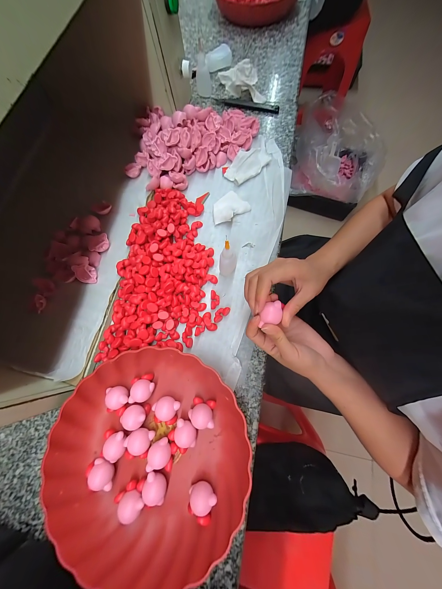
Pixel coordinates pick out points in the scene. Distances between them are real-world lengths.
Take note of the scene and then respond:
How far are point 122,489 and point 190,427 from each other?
0.120 meters

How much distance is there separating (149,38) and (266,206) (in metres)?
0.337

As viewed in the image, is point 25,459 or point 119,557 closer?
point 119,557

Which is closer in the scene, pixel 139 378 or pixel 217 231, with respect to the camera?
pixel 139 378

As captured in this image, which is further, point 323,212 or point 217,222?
point 323,212

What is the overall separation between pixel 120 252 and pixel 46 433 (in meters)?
0.297

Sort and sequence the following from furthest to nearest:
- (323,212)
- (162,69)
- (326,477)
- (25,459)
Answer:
(323,212)
(326,477)
(162,69)
(25,459)

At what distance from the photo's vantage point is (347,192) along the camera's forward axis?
3.581ft

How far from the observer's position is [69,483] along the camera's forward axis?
0.785 feet

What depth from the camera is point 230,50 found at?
1.608 feet

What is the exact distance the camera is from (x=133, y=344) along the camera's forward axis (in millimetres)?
277

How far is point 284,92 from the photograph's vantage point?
0.452 meters

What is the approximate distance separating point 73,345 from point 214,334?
0.221m

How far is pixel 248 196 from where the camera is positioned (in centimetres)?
36.7

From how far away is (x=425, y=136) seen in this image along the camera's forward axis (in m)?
1.026

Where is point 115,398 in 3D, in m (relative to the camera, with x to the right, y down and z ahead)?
(-0.144, 0.142, 0.259)

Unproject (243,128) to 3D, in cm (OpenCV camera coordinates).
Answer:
(4.6, -34.0, 38.7)

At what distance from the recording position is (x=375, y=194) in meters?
1.027

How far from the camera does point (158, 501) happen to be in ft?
0.754

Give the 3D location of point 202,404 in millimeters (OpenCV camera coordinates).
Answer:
(-26, 152, 263)

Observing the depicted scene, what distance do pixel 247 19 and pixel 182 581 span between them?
109.3 centimetres

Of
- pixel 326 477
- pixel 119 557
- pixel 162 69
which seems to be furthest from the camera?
pixel 326 477

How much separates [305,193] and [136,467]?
1349 millimetres
